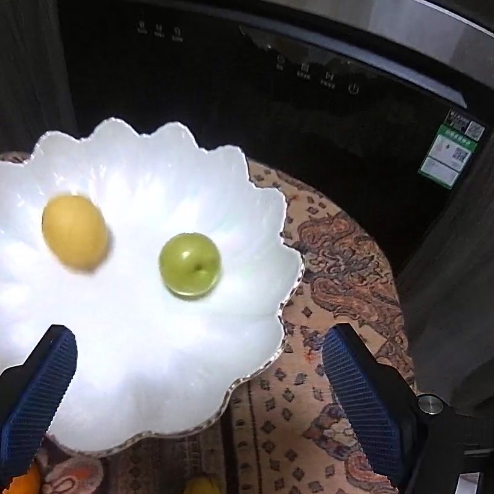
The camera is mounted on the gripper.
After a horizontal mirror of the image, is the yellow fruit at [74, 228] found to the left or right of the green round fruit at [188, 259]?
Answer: right
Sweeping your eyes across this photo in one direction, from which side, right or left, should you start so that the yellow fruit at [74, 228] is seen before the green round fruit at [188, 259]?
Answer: left
